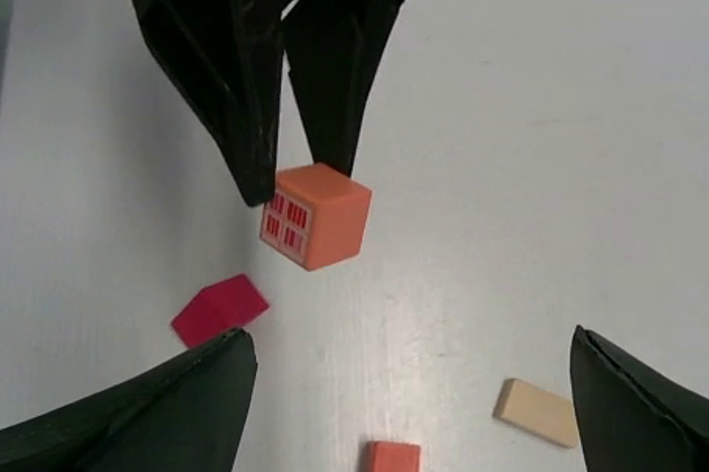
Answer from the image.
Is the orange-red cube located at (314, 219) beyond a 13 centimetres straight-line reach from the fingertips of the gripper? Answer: no
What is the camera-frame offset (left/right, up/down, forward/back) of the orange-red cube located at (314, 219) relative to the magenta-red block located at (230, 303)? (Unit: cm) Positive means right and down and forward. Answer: (+8.6, -3.9, -16.1)
